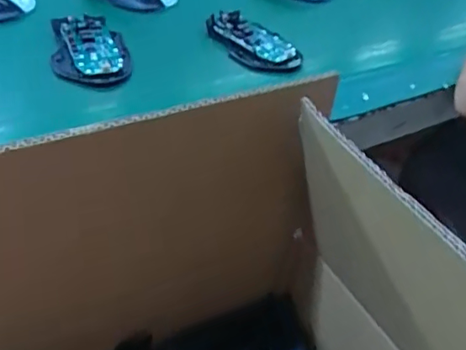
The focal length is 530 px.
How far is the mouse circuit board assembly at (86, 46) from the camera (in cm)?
51.4
